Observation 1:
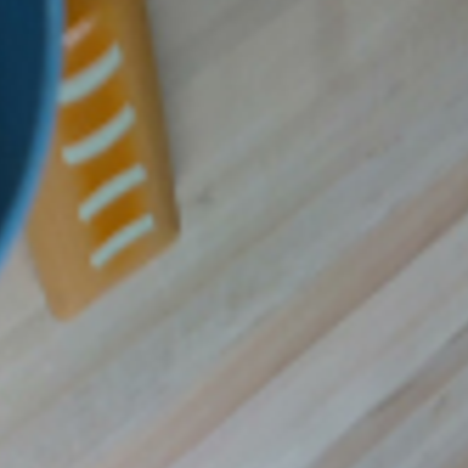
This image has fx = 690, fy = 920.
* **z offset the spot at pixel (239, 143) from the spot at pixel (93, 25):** 86 millimeters
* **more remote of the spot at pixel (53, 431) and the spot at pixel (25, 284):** The spot at pixel (53, 431)
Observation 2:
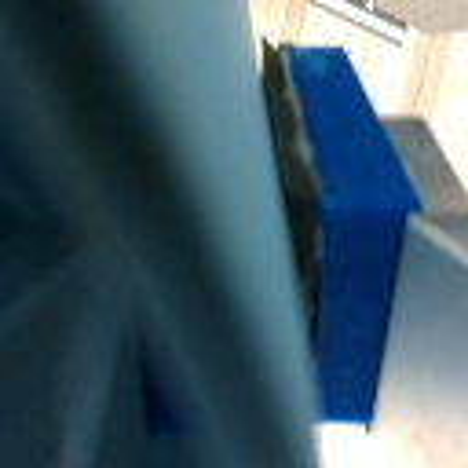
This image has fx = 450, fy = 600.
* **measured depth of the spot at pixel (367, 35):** 665 millimeters
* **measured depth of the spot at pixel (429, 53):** 689 millimeters
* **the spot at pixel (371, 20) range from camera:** 653 millimeters
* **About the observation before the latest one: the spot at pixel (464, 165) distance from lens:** 343 millimeters
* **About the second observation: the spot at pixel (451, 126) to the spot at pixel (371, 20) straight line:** 188 millimeters
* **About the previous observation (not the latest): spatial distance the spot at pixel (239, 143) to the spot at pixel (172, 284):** 48 millimeters
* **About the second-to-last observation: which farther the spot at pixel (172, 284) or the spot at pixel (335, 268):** The spot at pixel (335, 268)
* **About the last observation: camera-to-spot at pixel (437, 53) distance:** 692 millimeters
